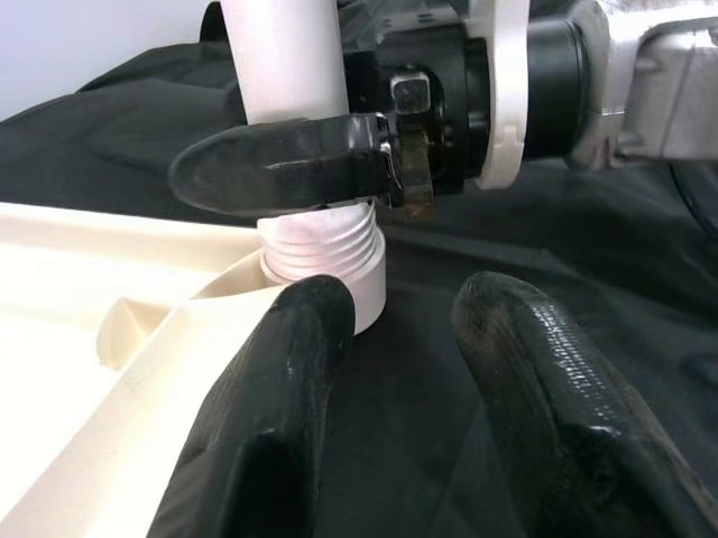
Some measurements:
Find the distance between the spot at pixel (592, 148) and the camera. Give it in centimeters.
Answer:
15.2 cm
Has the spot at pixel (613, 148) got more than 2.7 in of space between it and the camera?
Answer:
yes
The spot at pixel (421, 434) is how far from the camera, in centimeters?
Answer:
18.7 cm
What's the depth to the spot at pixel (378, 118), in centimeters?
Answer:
13.3 cm
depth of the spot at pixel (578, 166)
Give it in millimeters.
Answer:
164 mm
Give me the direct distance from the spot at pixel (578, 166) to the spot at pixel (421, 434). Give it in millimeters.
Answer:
120 mm
